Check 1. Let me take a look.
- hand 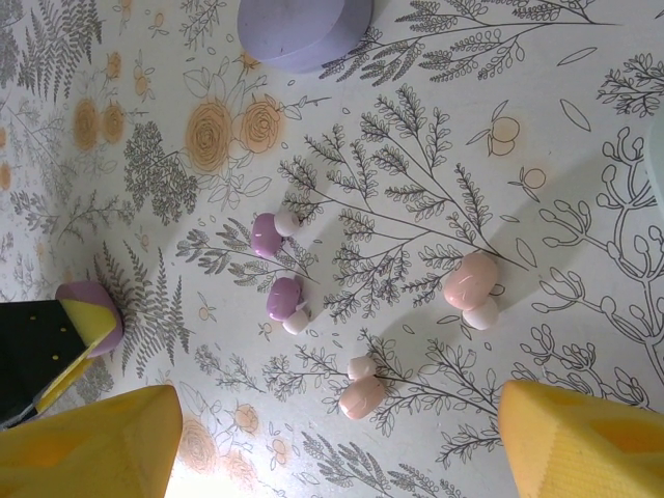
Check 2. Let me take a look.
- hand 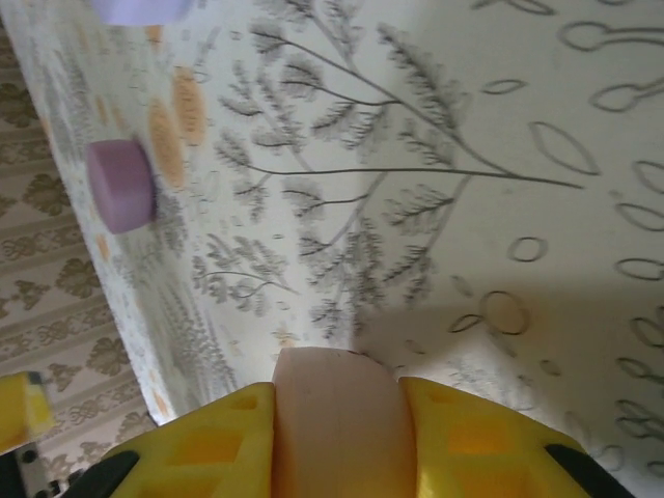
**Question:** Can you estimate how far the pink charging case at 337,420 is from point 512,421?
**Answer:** ~3.1 centimeters

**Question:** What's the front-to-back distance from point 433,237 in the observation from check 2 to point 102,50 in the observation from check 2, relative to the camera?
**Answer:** ~14.3 centimeters

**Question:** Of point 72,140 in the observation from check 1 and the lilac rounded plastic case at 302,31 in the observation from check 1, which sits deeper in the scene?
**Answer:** Point 72,140 in the observation from check 1

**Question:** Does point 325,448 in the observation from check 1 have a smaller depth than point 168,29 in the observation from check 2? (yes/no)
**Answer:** No

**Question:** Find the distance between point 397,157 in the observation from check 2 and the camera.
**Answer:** ~8.3 centimeters

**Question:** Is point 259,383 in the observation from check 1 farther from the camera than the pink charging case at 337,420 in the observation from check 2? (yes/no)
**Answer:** Yes

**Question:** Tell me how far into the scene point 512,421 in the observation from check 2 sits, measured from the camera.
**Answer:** ~7.0 centimeters

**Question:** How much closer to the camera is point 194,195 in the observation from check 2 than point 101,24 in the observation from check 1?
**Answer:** 10.8 centimeters

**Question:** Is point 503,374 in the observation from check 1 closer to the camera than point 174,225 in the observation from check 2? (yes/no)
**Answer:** Yes

